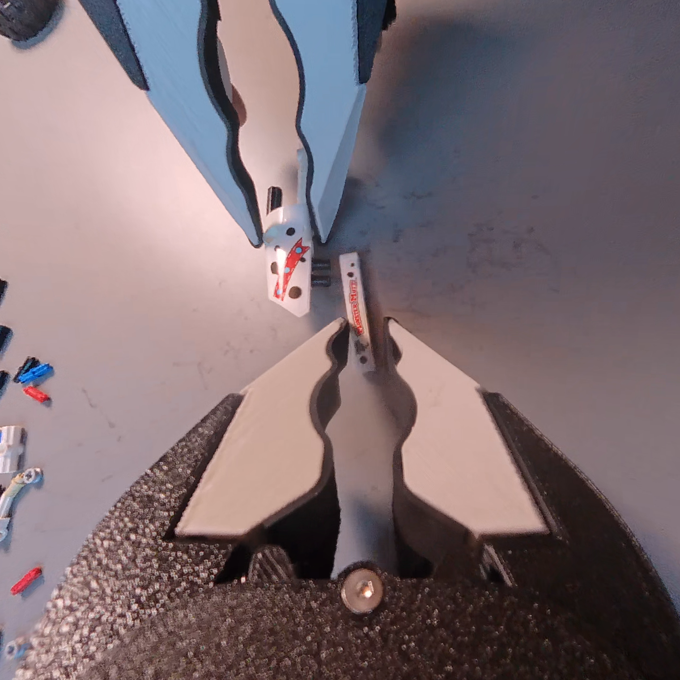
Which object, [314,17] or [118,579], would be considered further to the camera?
[314,17]

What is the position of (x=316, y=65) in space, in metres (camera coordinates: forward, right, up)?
(0.125, -0.006, 0.088)

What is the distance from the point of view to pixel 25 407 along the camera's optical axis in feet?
0.71

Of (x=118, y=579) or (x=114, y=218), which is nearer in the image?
(x=118, y=579)

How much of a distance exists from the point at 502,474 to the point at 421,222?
4.91 inches

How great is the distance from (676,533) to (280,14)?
0.671ft

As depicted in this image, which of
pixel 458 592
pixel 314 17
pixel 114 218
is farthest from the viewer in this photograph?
pixel 114 218

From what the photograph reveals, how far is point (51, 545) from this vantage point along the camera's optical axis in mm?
186

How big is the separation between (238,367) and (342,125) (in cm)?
11.1

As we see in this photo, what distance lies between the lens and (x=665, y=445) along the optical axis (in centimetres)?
11.0

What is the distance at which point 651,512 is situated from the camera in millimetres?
106

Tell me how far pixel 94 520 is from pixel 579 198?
264 mm

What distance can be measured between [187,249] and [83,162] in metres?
0.12

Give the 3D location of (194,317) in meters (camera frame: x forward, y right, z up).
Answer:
(0.195, -0.073, 0.010)

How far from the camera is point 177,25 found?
0.12m

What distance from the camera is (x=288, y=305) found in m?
0.16

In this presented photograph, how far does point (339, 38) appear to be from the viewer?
4.74 inches

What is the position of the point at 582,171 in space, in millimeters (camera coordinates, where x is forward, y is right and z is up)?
(145, 101, 69)

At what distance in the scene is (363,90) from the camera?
13.0 centimetres

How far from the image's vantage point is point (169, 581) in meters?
0.06

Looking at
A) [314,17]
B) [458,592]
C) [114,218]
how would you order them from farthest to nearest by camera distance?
1. [114,218]
2. [314,17]
3. [458,592]

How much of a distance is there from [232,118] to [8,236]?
0.705 feet
